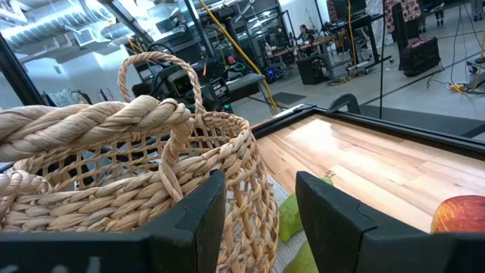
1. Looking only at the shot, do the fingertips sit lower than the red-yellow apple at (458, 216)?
No.
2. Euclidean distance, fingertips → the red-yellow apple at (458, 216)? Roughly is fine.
0.20 meters.
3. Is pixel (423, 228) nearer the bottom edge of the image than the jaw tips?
Yes.
